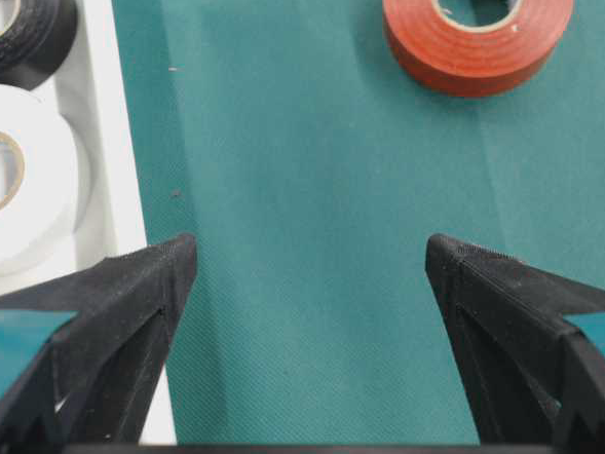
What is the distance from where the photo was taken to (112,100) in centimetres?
23.3

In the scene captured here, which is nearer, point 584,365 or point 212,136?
point 584,365

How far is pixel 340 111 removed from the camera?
0.887 feet

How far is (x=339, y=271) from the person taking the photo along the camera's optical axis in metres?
0.255

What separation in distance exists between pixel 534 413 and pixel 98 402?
8.4cm

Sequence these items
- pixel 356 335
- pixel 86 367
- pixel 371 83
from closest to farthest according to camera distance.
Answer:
1. pixel 86 367
2. pixel 356 335
3. pixel 371 83

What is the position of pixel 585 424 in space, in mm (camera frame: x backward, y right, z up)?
(-86, 37, -26)

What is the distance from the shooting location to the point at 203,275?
0.259m

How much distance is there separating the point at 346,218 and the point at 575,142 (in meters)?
0.095

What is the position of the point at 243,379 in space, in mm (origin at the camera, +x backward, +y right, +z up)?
(-248, -22, -58)

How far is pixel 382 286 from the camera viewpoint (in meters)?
0.253

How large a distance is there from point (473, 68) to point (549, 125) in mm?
41

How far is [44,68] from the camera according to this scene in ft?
0.910

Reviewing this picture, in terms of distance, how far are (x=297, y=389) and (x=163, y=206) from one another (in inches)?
3.58

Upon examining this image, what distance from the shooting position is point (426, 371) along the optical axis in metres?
0.244

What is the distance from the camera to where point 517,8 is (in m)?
0.251

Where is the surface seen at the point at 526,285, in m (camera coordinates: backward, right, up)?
(-0.117, 0.040, -0.010)

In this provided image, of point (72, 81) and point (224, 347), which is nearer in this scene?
point (224, 347)

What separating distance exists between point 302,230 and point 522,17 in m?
0.117

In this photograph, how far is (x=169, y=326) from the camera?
14.9 centimetres

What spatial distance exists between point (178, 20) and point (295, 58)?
5.6 cm

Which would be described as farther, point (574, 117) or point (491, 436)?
point (574, 117)

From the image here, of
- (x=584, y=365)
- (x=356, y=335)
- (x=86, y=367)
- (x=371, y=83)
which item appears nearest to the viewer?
(x=584, y=365)
